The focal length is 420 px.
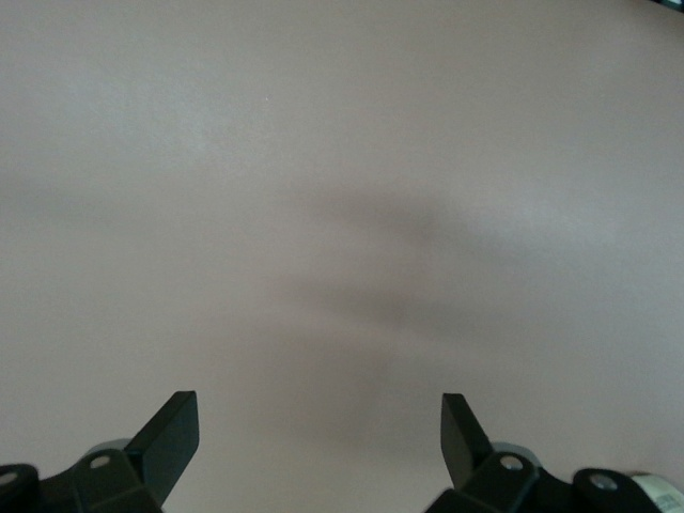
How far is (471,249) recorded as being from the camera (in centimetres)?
45.5

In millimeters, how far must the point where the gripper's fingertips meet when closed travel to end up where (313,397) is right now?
329

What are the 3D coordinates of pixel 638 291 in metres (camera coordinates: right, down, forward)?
(0.347, 0.036, 0.486)

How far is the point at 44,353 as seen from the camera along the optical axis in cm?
43.9

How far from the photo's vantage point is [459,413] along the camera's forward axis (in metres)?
0.13

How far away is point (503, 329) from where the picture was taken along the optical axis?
481 millimetres

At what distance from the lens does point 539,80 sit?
16.58 inches

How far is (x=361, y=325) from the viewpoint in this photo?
464mm

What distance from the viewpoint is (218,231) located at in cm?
42.7

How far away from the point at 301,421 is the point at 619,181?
450mm

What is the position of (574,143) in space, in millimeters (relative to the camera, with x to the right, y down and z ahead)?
(245, -125, 439)

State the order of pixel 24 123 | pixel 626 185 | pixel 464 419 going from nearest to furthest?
pixel 464 419
pixel 24 123
pixel 626 185

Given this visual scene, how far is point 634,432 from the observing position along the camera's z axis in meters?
0.53

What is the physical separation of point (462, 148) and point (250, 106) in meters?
0.22

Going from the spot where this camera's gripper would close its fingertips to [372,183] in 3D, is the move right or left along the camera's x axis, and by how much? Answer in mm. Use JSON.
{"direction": "right", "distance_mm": 38}

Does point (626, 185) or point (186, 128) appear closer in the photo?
point (186, 128)

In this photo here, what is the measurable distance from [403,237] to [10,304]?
1.363ft

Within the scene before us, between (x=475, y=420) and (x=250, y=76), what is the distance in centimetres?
37.6

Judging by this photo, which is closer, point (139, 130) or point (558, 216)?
point (139, 130)

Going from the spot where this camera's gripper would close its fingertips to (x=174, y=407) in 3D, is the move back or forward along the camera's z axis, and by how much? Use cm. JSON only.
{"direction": "back", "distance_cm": 2.9}

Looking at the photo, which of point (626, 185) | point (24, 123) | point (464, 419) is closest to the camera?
point (464, 419)

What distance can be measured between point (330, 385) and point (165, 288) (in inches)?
8.34

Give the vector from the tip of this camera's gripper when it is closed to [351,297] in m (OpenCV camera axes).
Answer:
(0.017, -0.022, 0.291)

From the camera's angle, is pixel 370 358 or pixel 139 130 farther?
pixel 370 358

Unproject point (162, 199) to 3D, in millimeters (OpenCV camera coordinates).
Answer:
(-184, -62, 415)

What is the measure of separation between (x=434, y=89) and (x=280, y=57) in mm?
155

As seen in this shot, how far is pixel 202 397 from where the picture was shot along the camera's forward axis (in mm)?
466
